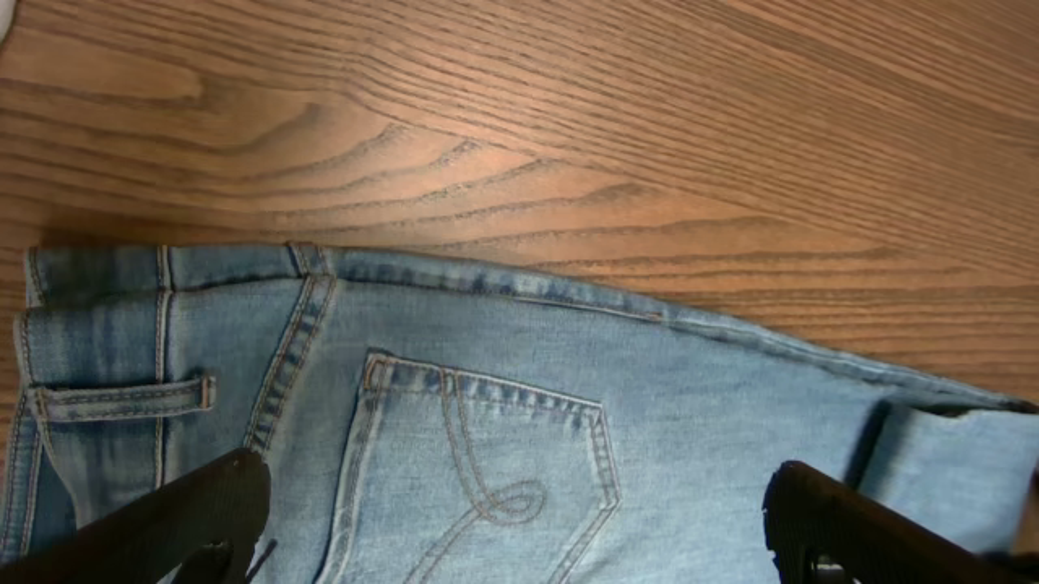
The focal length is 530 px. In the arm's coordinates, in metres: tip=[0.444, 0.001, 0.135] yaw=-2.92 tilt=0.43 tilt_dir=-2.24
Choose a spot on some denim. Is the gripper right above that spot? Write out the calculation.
Denim: pixel (517, 427)
Spot straight below the gripper: (407, 312)
Gap right in the picture ≈ 0.048 m
Gap up in the picture ≈ -0.058 m
Picture right, in the arm's axes = (cos(yaw), sin(yaw)) = (cos(-2.92), sin(-2.92)) = (-0.976, -0.220)
Picture up, in the arm's axes = (-sin(yaw), cos(yaw)) = (0.220, -0.976)
Move = gap right * picture right + gap up * picture up = 0.048 * (-0.976, -0.220) + (-0.058) * (0.220, -0.976) = (-0.060, 0.046) m
Goal = tip + move = (0.444, 0.001) + (-0.060, 0.046) = (0.384, 0.047) m
Distance to move = sqrt((-0.060)^2 + 0.046^2) = 0.076 m
Lined up (within 0.02 m)? 0.076 >= 0.02, so no
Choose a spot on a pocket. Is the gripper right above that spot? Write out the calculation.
Pocket: pixel (478, 497)
Spot straight below the gripper: (407, 312)
Gap right in the picture ≈ 0.029 m
Gap up in the picture ≈ -0.090 m
Picture right, in the arm's axes = (cos(yaw), sin(yaw)) = (cos(-2.92), sin(-2.92)) = (-0.976, -0.220)
Picture up, in the arm's axes = (-sin(yaw), cos(yaw)) = (0.220, -0.976)
Move = gap right * picture right + gap up * picture up = 0.029 * (-0.976, -0.220) + (-0.090) * (0.220, -0.976) = (-0.048, 0.081) m
Goal = tip + move = (0.444, 0.001) + (-0.048, 0.081) = (0.396, 0.082) m
Distance to move = sqrt((-0.048)^2 + 0.081^2) = 0.094 m
Lined up (within 0.02 m)? 0.094 >= 0.02, so no
